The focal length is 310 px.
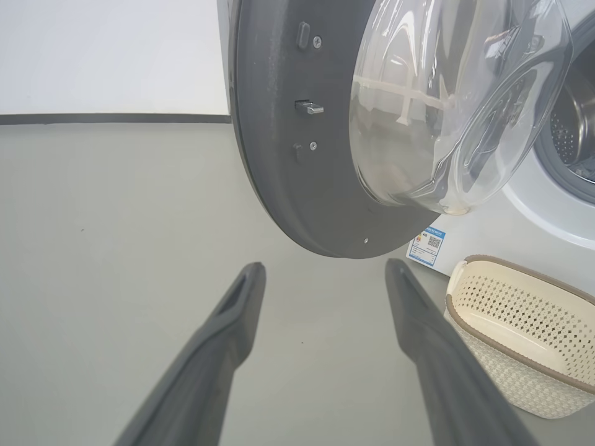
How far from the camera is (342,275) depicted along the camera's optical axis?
71.3 centimetres

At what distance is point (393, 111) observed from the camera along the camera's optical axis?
0.25 metres

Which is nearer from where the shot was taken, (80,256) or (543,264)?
(543,264)

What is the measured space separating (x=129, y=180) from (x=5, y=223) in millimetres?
333

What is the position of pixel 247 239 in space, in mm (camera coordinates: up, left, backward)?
(-45, 129, -828)

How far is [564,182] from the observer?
0.46m

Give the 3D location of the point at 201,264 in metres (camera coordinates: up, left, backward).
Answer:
(-0.100, 0.223, -0.746)

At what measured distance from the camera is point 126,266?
28.96 inches

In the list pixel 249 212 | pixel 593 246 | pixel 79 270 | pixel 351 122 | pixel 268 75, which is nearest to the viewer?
pixel 268 75

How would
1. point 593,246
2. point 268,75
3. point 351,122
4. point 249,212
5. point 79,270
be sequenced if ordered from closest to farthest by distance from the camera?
point 268,75 → point 351,122 → point 593,246 → point 79,270 → point 249,212

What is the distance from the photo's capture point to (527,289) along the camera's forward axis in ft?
1.79

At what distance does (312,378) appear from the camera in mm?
516

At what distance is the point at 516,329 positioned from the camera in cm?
57.5

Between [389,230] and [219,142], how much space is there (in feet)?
3.85

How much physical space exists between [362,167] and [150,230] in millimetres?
711

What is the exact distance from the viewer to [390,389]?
1.630ft

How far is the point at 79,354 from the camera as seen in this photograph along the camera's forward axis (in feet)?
1.81

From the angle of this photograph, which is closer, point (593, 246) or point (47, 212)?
point (593, 246)

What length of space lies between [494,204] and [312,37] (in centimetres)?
50.5

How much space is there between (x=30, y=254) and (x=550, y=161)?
1111 millimetres

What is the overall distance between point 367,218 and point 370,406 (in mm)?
324

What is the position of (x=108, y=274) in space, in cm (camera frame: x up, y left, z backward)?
(-11.5, 41.6, -71.2)

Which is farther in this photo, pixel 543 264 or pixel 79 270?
pixel 79 270
